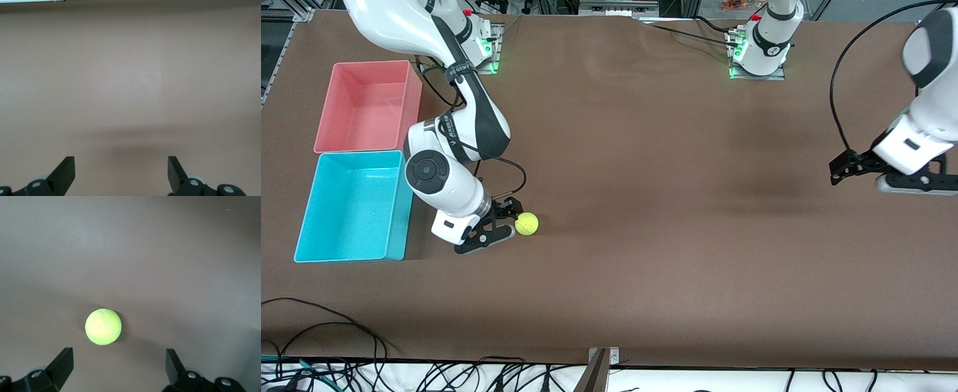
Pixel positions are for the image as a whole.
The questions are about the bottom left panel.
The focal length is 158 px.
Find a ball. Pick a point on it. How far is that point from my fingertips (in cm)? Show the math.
Where the fingertips would meet: pixel (121, 352), depth ~ 16.4 cm
Ball: pixel (102, 326), depth ~ 25.6 cm
Forward = object depth - fingertip depth = 25.6 - 16.4 = 9.2 cm
Right of the fingertips ~ -3.6 cm
Down from the fingertips ~ -0.8 cm
Total distance = sqrt(forward**2 + right**2 + down**2) = sqrt(9.2**2 + (-3.6)**2 + (-0.8)**2) = 9.9 cm
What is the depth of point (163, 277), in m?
0.305
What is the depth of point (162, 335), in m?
0.320
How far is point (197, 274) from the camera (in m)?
0.304
